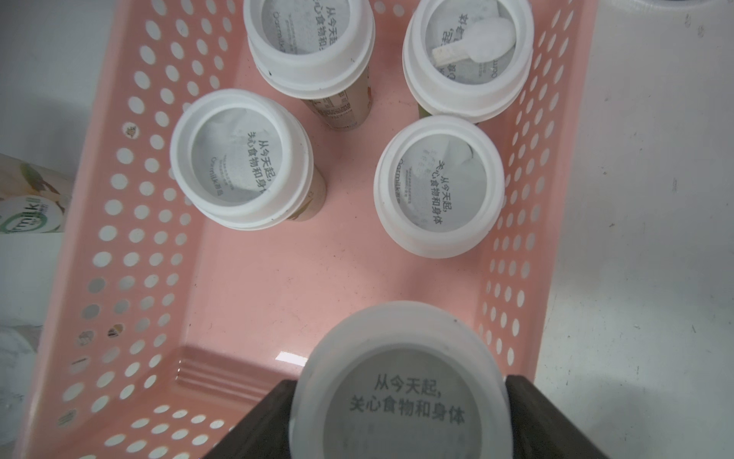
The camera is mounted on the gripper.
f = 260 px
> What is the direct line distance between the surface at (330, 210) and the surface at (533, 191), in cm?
14.4 cm.
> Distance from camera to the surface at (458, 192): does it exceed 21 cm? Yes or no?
No.
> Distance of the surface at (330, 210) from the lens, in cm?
21.2 cm.
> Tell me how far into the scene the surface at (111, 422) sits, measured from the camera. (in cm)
17.8 cm.
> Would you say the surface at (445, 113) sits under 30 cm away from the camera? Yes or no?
Yes.
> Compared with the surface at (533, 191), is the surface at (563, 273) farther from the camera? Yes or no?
Yes.
